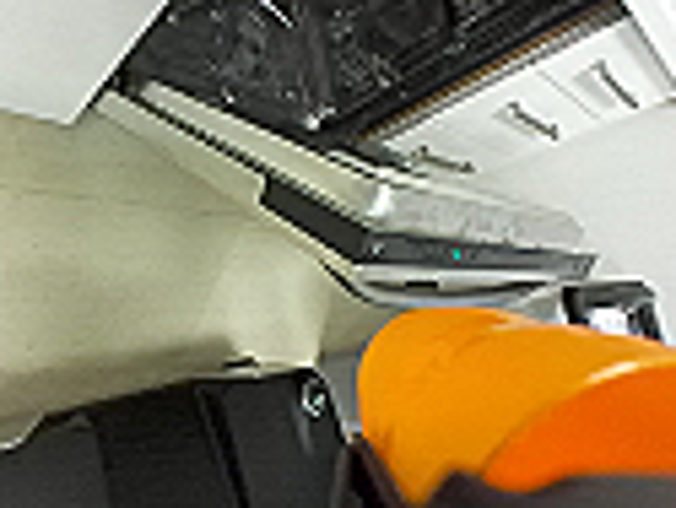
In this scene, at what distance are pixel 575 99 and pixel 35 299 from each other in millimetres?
1166

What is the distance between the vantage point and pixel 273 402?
780 millimetres

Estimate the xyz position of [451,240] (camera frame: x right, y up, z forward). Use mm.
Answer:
(112, 14, 502)

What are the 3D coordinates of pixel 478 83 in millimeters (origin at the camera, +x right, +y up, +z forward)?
(276, 338, 1000)

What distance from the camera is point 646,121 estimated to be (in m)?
1.24

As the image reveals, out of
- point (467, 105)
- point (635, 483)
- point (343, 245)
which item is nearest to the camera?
point (635, 483)

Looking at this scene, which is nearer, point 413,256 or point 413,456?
point 413,456

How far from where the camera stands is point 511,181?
1.42m

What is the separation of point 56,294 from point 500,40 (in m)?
0.94

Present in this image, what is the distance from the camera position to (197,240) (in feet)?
3.57

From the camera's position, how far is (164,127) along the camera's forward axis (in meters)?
0.63

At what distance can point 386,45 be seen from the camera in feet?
3.71

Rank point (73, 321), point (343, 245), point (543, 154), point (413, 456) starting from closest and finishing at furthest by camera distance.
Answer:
1. point (413, 456)
2. point (343, 245)
3. point (73, 321)
4. point (543, 154)

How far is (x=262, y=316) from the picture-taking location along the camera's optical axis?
3.832 ft

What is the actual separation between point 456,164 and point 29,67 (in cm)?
104.1

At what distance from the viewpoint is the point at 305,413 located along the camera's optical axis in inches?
32.18

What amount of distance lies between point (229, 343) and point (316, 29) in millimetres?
826

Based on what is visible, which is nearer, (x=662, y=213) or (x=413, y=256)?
(x=413, y=256)

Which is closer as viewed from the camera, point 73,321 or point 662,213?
point 73,321

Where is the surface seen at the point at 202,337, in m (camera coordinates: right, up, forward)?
(-0.289, -0.179, 1.029)

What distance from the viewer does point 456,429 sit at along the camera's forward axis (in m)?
0.12

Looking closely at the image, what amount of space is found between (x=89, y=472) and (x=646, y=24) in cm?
104.3

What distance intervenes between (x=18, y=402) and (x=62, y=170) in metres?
0.43
